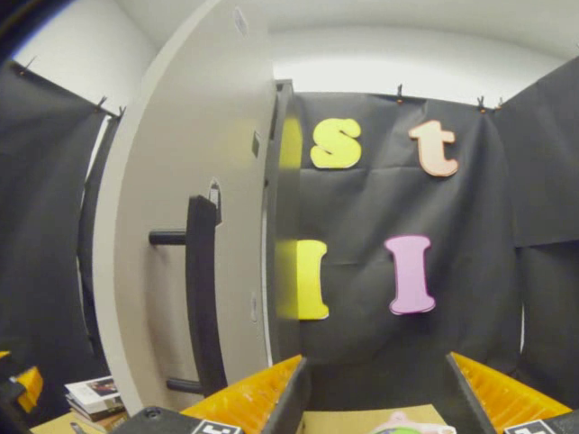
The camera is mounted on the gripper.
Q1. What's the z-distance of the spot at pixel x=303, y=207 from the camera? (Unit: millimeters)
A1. 1080

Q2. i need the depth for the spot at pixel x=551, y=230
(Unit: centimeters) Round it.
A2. 65

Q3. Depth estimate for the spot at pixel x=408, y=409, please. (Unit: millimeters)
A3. 775

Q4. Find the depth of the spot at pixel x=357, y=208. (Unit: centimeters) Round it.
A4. 105

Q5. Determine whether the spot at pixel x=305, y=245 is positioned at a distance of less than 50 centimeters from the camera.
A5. No.

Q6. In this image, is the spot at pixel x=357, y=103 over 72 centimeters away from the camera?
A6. Yes.

